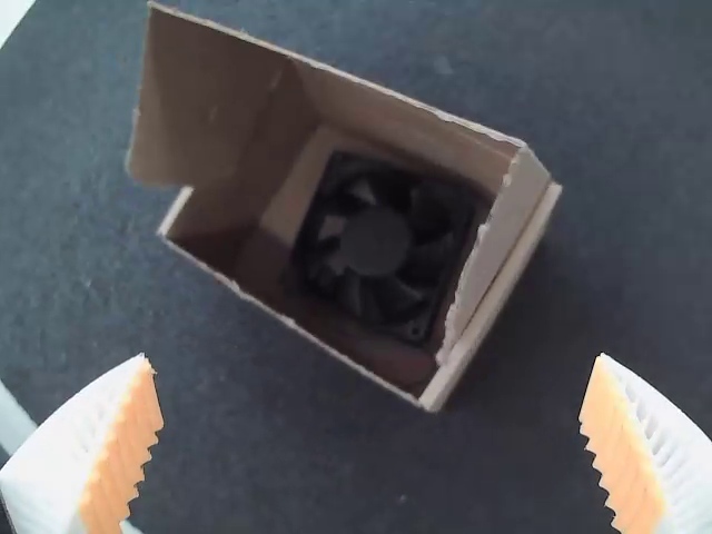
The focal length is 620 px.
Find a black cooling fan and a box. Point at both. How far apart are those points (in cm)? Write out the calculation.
Black cooling fan: at (379, 244), depth: about 35.8 cm
Box: at (240, 119), depth: about 32.9 cm
Difference in the image plane: about 10.5 cm
Depth difference = 35.8 - 32.9 = 2.9 cm
Total distance = sqrt(difference in the image plane^2 + depth difference^2) = sqrt(10.5^2 + 2.9^2) = 10.9 cm
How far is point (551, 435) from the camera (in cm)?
34.5
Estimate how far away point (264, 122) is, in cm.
35.2
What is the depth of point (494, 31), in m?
0.406
